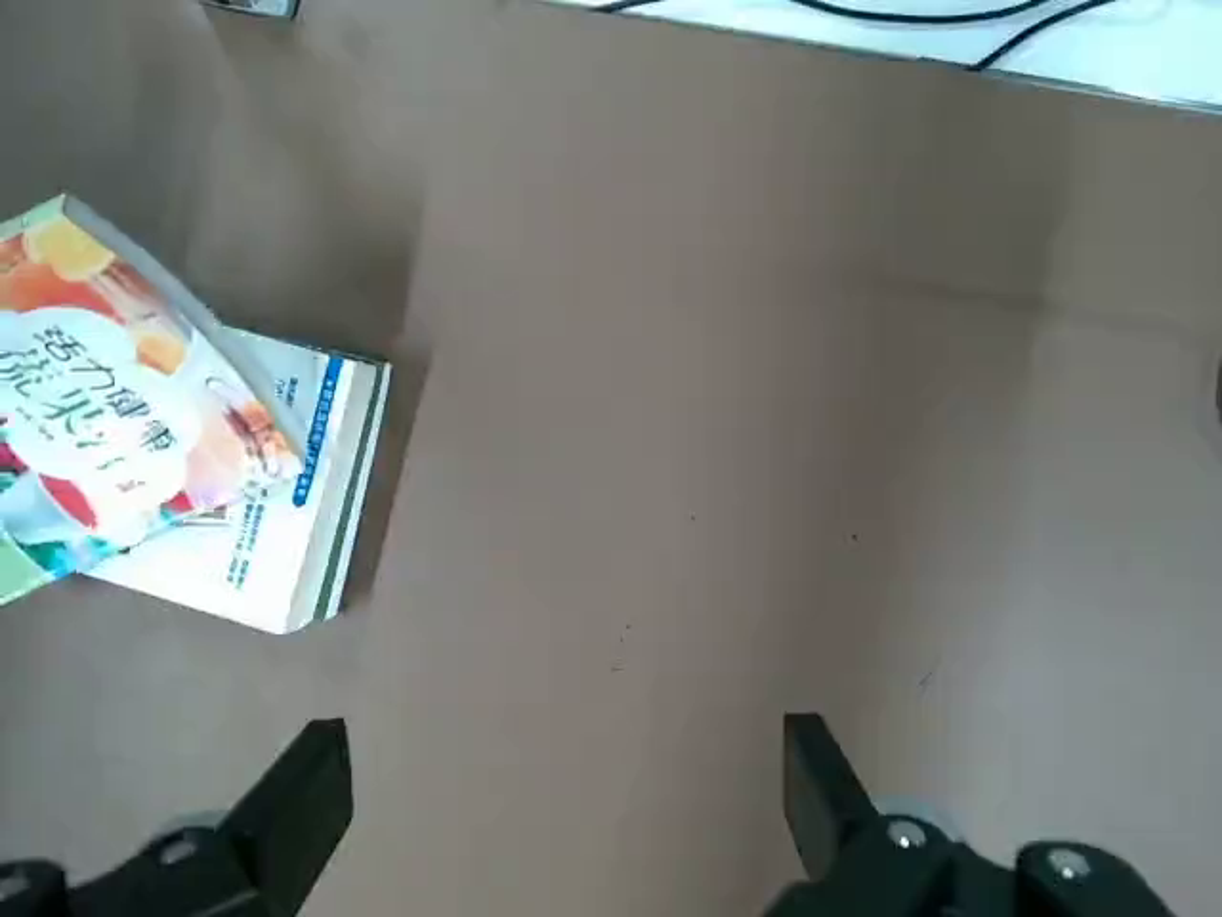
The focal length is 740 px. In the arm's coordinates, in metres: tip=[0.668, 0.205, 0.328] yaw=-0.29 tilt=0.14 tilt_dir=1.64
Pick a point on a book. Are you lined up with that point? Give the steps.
Book: pixel (142, 419)
Going straight down, the gripper lands at: (626, 552)
Offset right in the picture ≈ -0.238 m
Offset up in the picture ≈ 0.079 m
Picture right, in the arm's axes = (cos(yaw), sin(yaw)) = (cos(-0.29), sin(-0.29)) = (0.958, -0.286)
Picture up, in the arm's axes = (-sin(yaw), cos(yaw)) = (0.286, 0.958)
Move = offset right × picture right + offset up × picture up = -0.238 × (0.958, -0.286) + 0.079 × (0.286, 0.958) = (-0.205, 0.144) m
Goal = tip + move = (0.668, 0.205) + (-0.205, 0.144) = (0.463, 0.349) m
Length of the move = √((-0.205)² + 0.144²) = 0.251 m
Lined up (within 0.02 m)? 0.251 ≥ 0.02, so no
